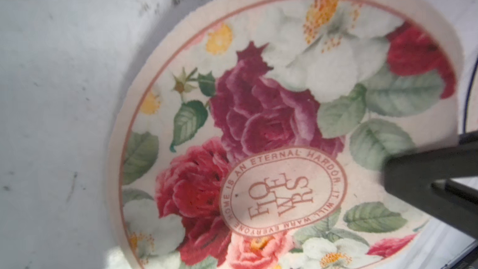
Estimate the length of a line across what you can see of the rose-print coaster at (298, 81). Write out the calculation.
True size ~ 14.4 cm
Opposite edges: (109, 150), (420, 150)
Apparent size = 420 - 109 = 311 px
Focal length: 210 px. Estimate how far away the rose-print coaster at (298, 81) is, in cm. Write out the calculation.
Depth = focal length * true size / apparent size = 210 * 14.4 / 311 = 9.7 cm
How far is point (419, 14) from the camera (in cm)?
8.2
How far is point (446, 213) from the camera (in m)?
0.090
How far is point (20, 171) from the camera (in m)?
0.084
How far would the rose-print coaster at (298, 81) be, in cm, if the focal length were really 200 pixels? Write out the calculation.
Depth = focal length * true size / apparent size = 200 * 14.4 / 311 = 9.3 cm
